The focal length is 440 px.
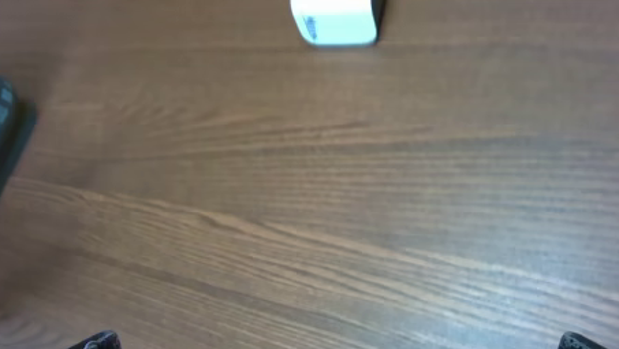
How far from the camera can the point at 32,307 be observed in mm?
522

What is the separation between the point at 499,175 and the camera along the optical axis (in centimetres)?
37.7

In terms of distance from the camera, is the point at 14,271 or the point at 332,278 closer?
the point at 332,278

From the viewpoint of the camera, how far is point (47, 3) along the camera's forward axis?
0.782m

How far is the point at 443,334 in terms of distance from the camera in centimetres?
34.3

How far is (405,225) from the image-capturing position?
39.2 centimetres

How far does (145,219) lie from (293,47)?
0.261m

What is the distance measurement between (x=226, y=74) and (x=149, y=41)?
0.520ft

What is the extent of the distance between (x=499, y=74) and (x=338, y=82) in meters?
0.164

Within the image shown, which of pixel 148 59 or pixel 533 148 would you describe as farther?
pixel 148 59

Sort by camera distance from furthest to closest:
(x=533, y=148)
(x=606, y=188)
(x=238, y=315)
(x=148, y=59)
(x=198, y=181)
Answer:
1. (x=148, y=59)
2. (x=198, y=181)
3. (x=238, y=315)
4. (x=533, y=148)
5. (x=606, y=188)

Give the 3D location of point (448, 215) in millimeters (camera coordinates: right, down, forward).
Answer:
(122, 36, 380)

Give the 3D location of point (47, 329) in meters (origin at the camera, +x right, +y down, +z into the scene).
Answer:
(-0.291, 0.172, 0.500)

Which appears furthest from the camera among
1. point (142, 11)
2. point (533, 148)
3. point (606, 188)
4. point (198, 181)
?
point (142, 11)

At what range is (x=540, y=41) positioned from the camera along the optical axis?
1.354 feet

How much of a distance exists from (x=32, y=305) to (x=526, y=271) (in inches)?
20.93

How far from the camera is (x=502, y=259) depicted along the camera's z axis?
1.145 ft

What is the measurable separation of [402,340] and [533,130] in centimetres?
21.4

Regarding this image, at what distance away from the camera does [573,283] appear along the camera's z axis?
1.058 ft

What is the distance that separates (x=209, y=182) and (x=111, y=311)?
0.171 metres

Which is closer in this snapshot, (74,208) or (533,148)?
(533,148)

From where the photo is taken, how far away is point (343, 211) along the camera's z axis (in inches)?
16.55

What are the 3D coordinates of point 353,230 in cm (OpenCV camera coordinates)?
(4.1, 5.2, 40.9)
